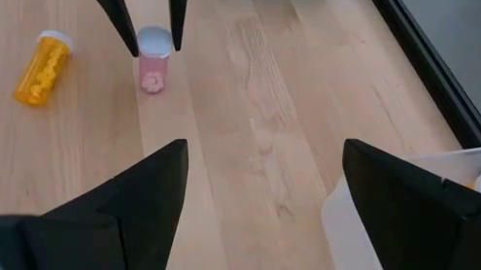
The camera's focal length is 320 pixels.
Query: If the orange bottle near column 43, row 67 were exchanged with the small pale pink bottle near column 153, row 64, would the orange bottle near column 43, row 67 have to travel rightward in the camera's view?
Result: yes
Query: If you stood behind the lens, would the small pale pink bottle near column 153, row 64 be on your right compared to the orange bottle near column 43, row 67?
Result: yes
